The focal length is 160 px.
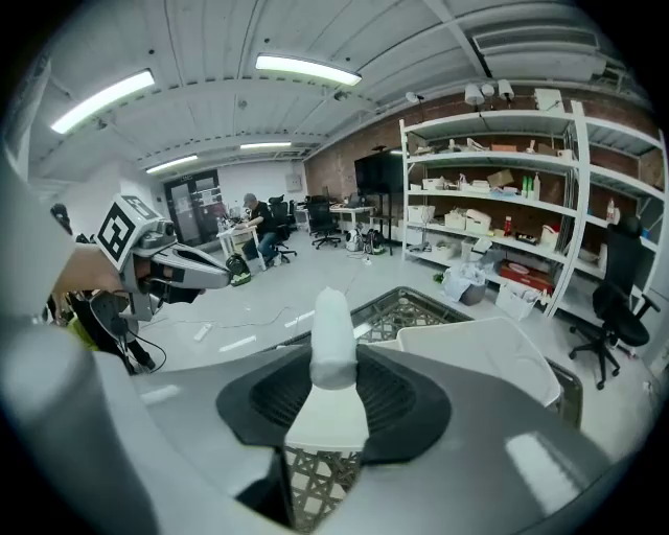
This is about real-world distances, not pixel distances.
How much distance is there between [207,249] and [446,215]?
5.921m

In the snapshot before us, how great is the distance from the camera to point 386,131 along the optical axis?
7.416ft

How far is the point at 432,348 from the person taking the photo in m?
0.230

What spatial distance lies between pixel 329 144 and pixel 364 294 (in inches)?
155.80

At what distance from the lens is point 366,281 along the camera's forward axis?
1909 mm

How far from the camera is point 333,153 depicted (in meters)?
3.583

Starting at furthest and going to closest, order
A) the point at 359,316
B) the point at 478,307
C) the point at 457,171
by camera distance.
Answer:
1. the point at 457,171
2. the point at 478,307
3. the point at 359,316

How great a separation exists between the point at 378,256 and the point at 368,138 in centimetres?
243.7

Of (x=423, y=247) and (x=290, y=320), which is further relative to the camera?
(x=423, y=247)

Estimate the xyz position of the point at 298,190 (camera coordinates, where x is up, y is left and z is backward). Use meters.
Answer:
(2.767, 1.345, -5.215)

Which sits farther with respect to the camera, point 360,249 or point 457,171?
point 360,249

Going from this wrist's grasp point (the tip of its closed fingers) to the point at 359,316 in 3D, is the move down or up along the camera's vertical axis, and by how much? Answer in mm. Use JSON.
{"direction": "down", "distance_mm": 86}

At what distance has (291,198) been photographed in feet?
16.949

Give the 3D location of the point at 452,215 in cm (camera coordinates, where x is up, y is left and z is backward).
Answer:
(58.3, -129.3, -147.5)

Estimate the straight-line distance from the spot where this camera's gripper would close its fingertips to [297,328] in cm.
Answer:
134.1

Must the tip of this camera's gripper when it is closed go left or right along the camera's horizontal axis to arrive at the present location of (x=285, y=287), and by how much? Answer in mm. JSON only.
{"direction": "left", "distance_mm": 638}

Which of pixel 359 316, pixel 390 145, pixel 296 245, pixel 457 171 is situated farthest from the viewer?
pixel 296 245

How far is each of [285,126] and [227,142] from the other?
4.452ft

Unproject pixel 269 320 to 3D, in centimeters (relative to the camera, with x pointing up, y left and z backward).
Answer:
(-51.1, 65.1, -142.3)

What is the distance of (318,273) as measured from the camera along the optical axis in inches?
87.99

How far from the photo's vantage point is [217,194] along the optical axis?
4.011 metres

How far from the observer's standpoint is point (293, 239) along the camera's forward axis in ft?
13.950

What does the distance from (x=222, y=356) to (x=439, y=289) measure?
2.194 m

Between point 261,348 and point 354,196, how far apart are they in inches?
127.49

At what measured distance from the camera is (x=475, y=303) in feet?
3.995

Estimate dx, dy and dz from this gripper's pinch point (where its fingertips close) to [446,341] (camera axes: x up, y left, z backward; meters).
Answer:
(-0.075, -0.201, -0.121)

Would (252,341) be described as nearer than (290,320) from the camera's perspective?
Yes
